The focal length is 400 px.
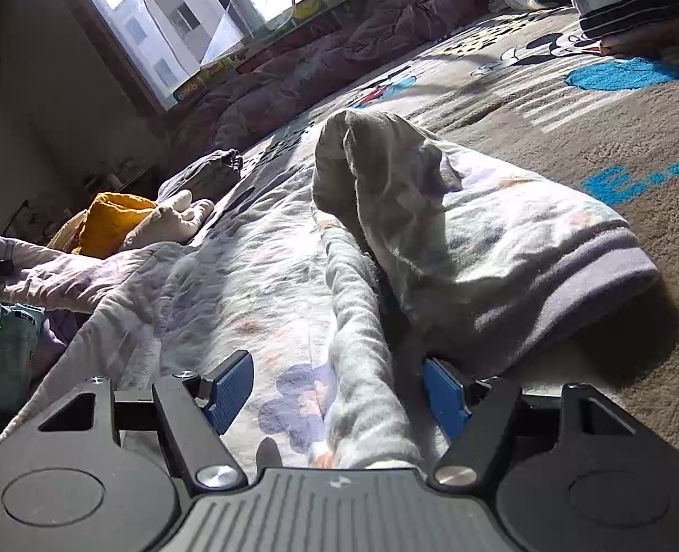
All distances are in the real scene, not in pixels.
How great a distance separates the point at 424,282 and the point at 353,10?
1757 mm

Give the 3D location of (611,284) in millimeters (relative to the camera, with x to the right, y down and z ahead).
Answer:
(85, 3, 107)

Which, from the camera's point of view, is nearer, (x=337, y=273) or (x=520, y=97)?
(x=337, y=273)

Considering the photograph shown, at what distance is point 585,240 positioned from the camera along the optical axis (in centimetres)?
12.2

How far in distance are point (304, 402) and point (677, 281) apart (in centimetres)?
14.7

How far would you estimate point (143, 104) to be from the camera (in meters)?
1.80

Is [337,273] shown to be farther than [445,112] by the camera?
No

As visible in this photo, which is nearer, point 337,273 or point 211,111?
point 337,273

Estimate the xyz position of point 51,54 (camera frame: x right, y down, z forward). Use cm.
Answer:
(-166.6, -126.1, 163.3)

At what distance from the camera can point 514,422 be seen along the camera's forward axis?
7.3 cm

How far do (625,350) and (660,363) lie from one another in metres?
0.01

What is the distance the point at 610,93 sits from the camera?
0.721 ft

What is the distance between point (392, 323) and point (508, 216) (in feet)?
0.22

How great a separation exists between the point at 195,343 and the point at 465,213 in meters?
0.17

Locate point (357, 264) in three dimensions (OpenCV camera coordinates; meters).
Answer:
(0.007, -0.005, 0.164)

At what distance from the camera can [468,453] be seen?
0.208ft

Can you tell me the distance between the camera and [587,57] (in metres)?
0.30

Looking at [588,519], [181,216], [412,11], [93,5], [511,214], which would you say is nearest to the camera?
[588,519]

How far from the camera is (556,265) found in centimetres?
12.3

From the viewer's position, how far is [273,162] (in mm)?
750

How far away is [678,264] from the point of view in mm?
106

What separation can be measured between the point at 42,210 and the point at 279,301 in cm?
216.3

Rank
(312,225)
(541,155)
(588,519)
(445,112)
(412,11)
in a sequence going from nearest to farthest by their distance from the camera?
(588,519), (541,155), (312,225), (445,112), (412,11)
